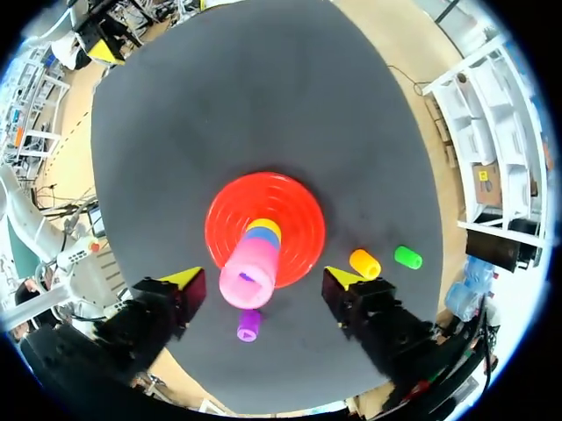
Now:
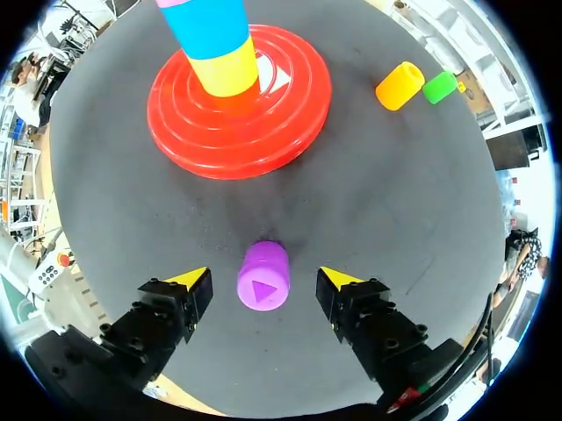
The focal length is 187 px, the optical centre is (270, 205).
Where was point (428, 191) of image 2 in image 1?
hidden
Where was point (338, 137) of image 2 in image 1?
[310, 280]
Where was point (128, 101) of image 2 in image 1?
[186, 190]
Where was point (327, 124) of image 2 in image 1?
[308, 272]
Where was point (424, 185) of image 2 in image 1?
hidden
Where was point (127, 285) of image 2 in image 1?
hidden
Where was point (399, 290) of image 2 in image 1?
[314, 347]
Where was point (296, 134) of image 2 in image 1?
[286, 283]
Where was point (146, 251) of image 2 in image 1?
hidden
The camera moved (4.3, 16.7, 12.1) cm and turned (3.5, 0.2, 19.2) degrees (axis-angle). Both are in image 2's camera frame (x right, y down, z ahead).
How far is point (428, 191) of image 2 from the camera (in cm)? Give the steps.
Match in image 1: hidden, so can't triangulate
Estimated depth ≈ 14.2 cm
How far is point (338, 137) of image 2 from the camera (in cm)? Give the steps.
Match in image 1: (310, 280)
Lens distortion: too large to triangulate
Estimated depth ≈ 14.5 cm
